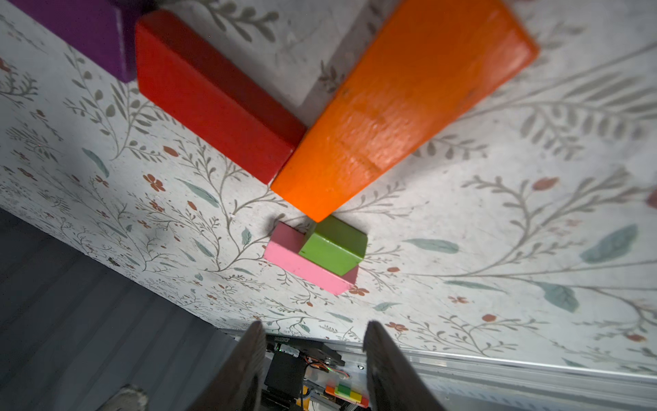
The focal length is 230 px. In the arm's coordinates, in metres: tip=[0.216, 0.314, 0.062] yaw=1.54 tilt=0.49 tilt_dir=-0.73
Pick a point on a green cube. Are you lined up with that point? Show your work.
Green cube: pixel (334, 247)
Where the gripper would land: (347, 242)
Error right in the image: about -0.006 m
Error up in the image: about -0.002 m
Image right, in the arm's axes = (cos(yaw), sin(yaw)) = (cos(1.54), sin(1.54)) = (0.031, 1.000)
Image up, in the arm's axes = (-sin(yaw), cos(yaw)) = (-1.000, 0.031)
Move = error right * image right + error up * image up = -0.006 * (0.031, 1.000) + (-0.002) * (-1.000, 0.031) = (0.002, -0.006) m
Target = tip + move = (0.216, 0.314) + (0.002, -0.006) = (0.218, 0.308) m
Length of the move = sqrt(0.002^2 + (-0.006)^2) = 0.006 m
Lined up (within 0.02 m)? 0.006 < 0.02, so yes
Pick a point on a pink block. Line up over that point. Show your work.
Pink block: pixel (286, 243)
Where the gripper would land: (347, 242)
Error right in the image: about -0.037 m
Error up in the image: about -0.018 m
Image right, in the arm's axes = (cos(yaw), sin(yaw)) = (cos(1.54), sin(1.54)) = (0.031, 1.000)
Image up, in the arm's axes = (-sin(yaw), cos(yaw)) = (-1.000, 0.031)
Move = error right * image right + error up * image up = -0.037 * (0.031, 1.000) + (-0.018) * (-1.000, 0.031) = (0.017, -0.038) m
Target = tip + move = (0.216, 0.314) + (0.017, -0.038) = (0.233, 0.276) m
Length of the move = sqrt(0.017^2 + (-0.038)^2) = 0.042 m
Already lined up (within 0.02 m)? 0.042 >= 0.02, so no
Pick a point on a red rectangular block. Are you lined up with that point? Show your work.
Red rectangular block: pixel (190, 80)
Where the gripper would land: (347, 242)
Error right in the image: about -0.060 m
Error up in the image: about 0.072 m
Image right, in the arm's axes = (cos(yaw), sin(yaw)) = (cos(1.54), sin(1.54)) = (0.031, 1.000)
Image up, in the arm's axes = (-sin(yaw), cos(yaw)) = (-1.000, 0.031)
Move = error right * image right + error up * image up = -0.060 * (0.031, 1.000) + 0.072 * (-1.000, 0.031) = (-0.074, -0.058) m
Target = tip + move = (0.216, 0.314) + (-0.074, -0.058) = (0.142, 0.256) m
Length of the move = sqrt((-0.074)^2 + (-0.058)^2) = 0.094 m
Lined up (within 0.02 m)? 0.094 >= 0.02, so no
